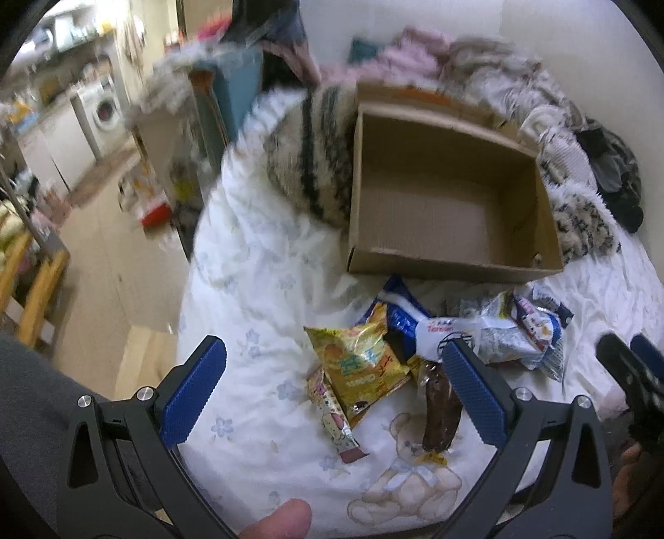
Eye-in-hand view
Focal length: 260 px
Q: How far back from the lens is pixel (289, 80)?
A: 81.6 cm, roughly.
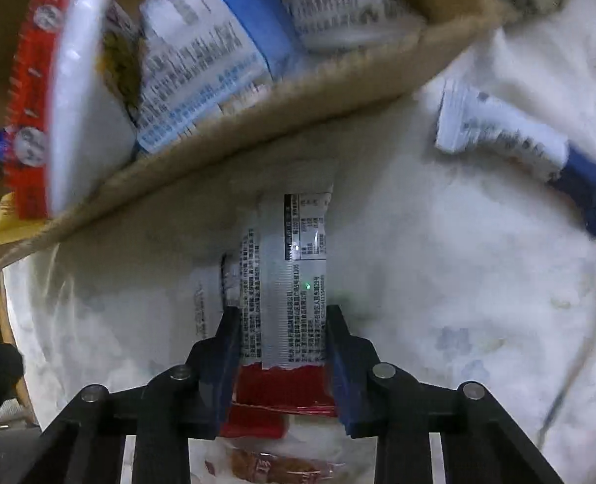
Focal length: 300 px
Q: How far back from the lens is pixel (402, 273)?
A: 10.6 cm, roughly.
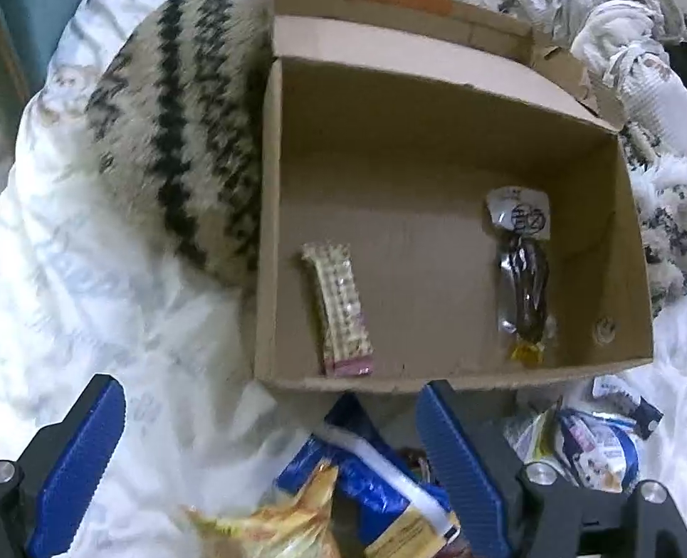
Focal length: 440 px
Q: How far back from the lens is pixel (313, 438)?
A: 26.0 cm, roughly.
